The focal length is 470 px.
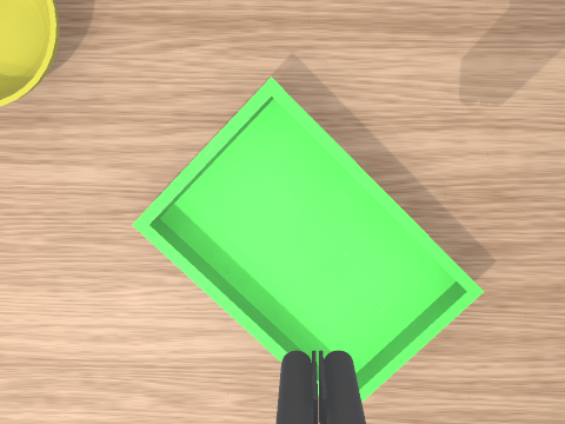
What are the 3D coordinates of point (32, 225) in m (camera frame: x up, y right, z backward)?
(-0.008, -0.150, -0.292)

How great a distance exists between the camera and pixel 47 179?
0.287 metres

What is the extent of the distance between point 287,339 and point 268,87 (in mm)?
149

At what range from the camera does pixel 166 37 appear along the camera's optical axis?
0.270 metres

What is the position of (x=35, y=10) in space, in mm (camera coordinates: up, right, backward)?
(111, -135, -267)

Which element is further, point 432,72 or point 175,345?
point 175,345

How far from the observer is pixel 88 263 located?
0.294 metres

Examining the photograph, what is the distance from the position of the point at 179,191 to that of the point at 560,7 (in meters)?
0.233

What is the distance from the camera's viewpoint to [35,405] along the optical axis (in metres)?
0.312

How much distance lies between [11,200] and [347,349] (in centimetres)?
22.2

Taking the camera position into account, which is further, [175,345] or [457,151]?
[175,345]

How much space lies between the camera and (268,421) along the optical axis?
0.306 metres

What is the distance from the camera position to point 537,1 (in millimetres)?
256

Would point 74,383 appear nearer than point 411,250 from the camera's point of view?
No

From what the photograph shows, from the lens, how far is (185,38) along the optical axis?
0.269m

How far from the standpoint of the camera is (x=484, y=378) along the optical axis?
29.4 centimetres

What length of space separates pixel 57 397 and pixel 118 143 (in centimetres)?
16.9
